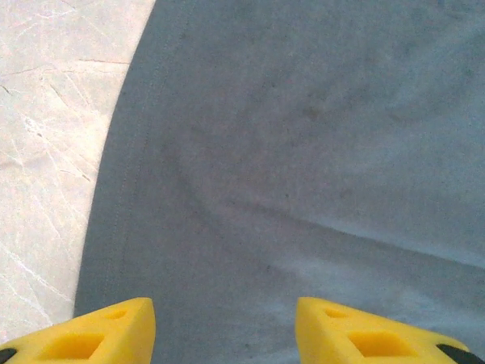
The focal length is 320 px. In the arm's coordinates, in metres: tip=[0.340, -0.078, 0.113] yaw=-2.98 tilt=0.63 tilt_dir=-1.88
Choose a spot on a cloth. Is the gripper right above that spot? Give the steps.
Cloth: at (294, 153)
Going straight down, the gripper lands at: (172, 272)
Error right in the picture ≈ 0.079 m
Error up in the picture ≈ 0.072 m
Picture right, in the arm's axes = (cos(yaw), sin(yaw)) = (cos(-2.98), sin(-2.98)) = (-0.987, -0.161)
Picture up, in the arm's axes = (-sin(yaw), cos(yaw)) = (0.161, -0.987)
Move = error right * picture right + error up * picture up = 0.079 * (-0.987, -0.161) + 0.072 * (0.161, -0.987) = (-0.066, -0.084) m
Goal = tip + move = (0.340, -0.078) + (-0.066, -0.084) = (0.274, -0.162) m
Length of the move = sqrt((-0.066)^2 + (-0.084)^2) = 0.107 m
Lined up (within 0.02 m)? 0.107 >= 0.02, so no
